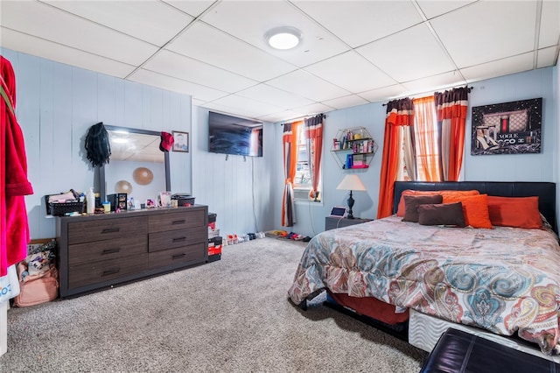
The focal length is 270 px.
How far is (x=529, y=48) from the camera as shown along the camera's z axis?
2.51 meters

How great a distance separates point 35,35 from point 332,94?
3310 mm

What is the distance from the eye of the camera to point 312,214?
5.21m

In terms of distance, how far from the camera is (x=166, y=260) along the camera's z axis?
10.9ft

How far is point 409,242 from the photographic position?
2.10 metres

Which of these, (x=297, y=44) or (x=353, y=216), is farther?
(x=353, y=216)

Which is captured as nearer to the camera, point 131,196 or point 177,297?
point 177,297

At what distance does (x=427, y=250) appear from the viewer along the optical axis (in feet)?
6.15

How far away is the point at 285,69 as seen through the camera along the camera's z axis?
302 cm

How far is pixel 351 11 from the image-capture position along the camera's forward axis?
6.52 ft

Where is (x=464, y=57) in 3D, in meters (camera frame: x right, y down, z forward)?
(1.87, -1.31, 2.69)

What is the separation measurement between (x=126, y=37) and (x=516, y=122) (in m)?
4.23

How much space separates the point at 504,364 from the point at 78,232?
3329 millimetres

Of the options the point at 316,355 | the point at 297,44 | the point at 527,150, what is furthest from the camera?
the point at 527,150

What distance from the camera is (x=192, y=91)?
382 centimetres

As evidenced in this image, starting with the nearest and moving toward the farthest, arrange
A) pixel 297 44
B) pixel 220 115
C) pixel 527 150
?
pixel 297 44, pixel 527 150, pixel 220 115

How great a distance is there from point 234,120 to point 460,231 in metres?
3.95

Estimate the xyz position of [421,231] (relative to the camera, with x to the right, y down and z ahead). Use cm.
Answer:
(137, 44, 257)

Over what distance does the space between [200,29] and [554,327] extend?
2984mm

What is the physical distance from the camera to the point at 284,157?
5598 millimetres

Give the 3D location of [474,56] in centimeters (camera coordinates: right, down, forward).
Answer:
(196, -131, 268)

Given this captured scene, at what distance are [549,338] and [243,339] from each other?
176 cm

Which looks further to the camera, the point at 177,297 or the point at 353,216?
the point at 353,216
